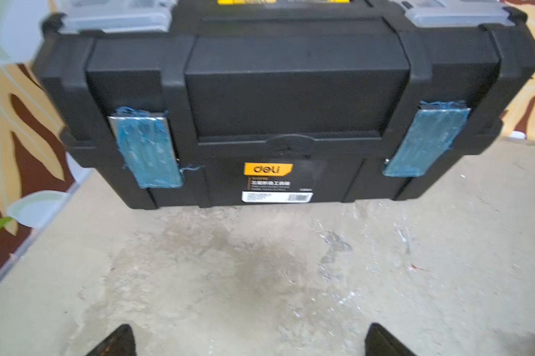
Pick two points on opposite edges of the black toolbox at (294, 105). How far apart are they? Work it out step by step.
Real size ≈ 36.7 cm
Edge pixels: (54, 105), (507, 105)
Size in the image = 507 - 54 = 453 px
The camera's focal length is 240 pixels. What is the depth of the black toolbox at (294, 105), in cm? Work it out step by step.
Depth = focal length × real size / size in the image = 240 × 36.7 / 453 = 19.4 cm
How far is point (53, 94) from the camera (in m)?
0.17
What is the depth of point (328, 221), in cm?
29.8
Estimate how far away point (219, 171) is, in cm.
24.5
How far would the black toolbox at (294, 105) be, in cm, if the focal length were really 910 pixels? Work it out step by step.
Depth = focal length × real size / size in the image = 910 × 36.7 / 453 = 73.7 cm
